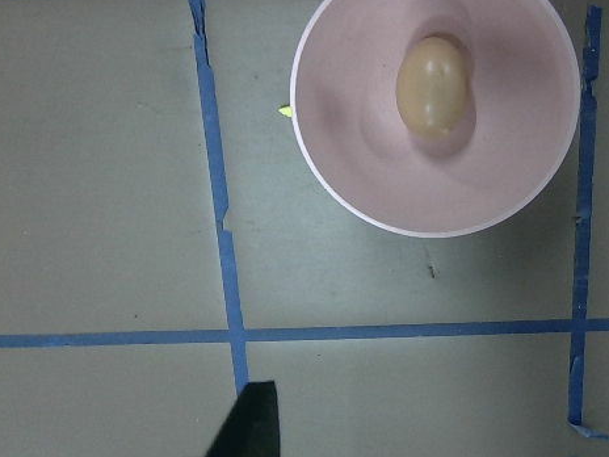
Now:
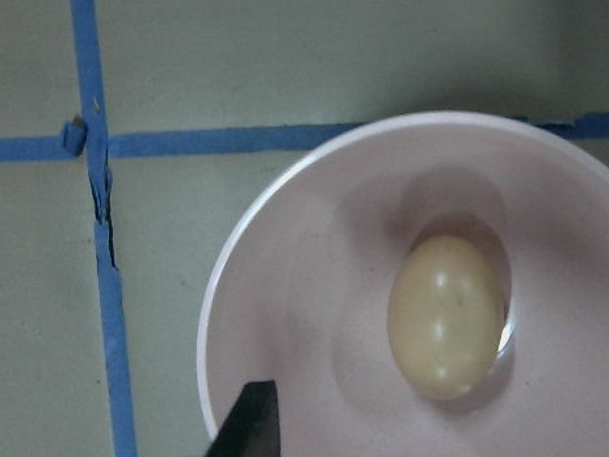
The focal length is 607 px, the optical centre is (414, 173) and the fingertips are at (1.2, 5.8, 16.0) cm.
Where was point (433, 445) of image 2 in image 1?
[424, 174]
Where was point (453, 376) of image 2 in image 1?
[437, 124]
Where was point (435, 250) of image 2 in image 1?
[426, 46]
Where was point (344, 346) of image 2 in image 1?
[367, 113]
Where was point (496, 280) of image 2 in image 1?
[465, 66]
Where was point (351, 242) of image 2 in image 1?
[371, 45]
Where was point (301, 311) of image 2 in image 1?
[341, 90]
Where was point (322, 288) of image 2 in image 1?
[353, 75]
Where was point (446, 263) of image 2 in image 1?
[434, 54]
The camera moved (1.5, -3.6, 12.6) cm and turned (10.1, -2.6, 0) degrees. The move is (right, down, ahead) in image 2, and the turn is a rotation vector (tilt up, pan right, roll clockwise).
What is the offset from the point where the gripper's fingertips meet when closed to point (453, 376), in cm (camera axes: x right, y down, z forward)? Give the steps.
Match in image 1: (437, 124)
Lens distortion: small
With the camera's turn undone = (437, 124) rotated by (-10.1, 2.6, 0) degrees = (465, 231)
Shift in y = 231 - 376 = -145 px
Pixels from centre = 231 - 173 = 58 px
Depth = (focal length · move down - pixels from centre · move ahead) / shift = (607 · (-3.6) - 58 · 12.6) / (-145) = (-2185.2 - 730.8) / (-145) = -2916 / (-145) = 20.1 cm
Right of the camera = (x - centre x) · depth / focal length = (453 - 414) · 20.1 / 607 = 1.3 cm
Down from the camera = (y - centre y) · depth / focal length = (376 - 173) · 20.1 / 607 = 6.7 cm
From the fingertips = (right, down, depth) - fingertips = (1.3, 6.7, 20.1) - (1.2, 5.8, 16.0) = (0.1, 0.9, 4.1) cm
If I closed now, would that point be between the fingertips? no
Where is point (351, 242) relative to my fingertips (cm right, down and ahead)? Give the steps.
Match in image 1: (371, 45)
Lens distortion: small
With the camera's turn undone = (371, 45) rotated by (-10.1, 2.6, 0) degrees = (399, 154)
Shift in y = 154 - 242 = -88 px
Pixels from centre = 154 - 173 = -19 px
Depth = (focal length · move down - pixels from centre · move ahead) / shift = (607 · (-3.6) - (-19) · 12.6) / (-88) = (-2185.2 - (-239.4)) / (-88) = -1945.8 / (-88) = 22.1 cm
Right of the camera = (x - centre x) · depth / focal length = (351 - 414) · 22.1 / 607 = -2.3 cm
Down from the camera = (y - centre y) · depth / focal length = (242 - 173) · 22.1 / 607 = 2.5 cm
From the fingertips = (right, down, depth) - fingertips = (-2.3, 2.5, 22.1) - (1.2, 5.8, 16.0) = (-3.5, -3.3, 6.1) cm
If I closed now, would that point be between the fingertips? no
